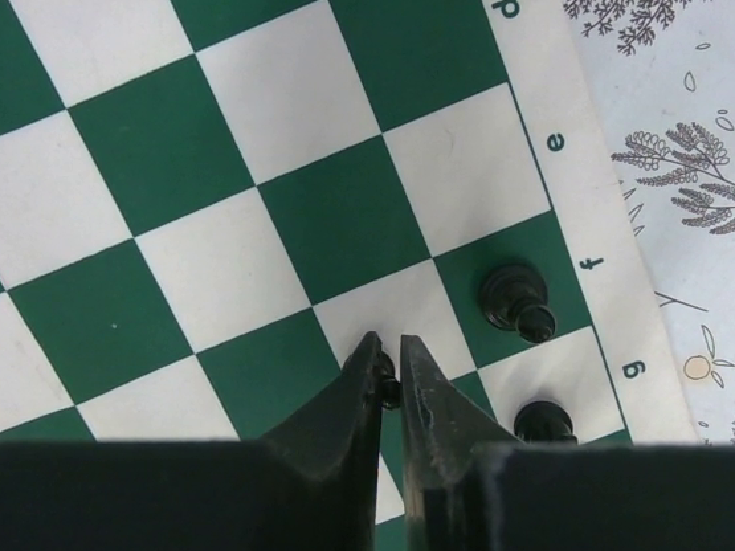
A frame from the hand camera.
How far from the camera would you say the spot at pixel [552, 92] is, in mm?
153
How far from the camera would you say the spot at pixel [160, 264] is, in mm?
162
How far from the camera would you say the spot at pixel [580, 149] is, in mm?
156
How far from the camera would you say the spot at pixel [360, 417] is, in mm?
93
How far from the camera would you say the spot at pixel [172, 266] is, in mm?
162
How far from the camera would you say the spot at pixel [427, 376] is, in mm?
109
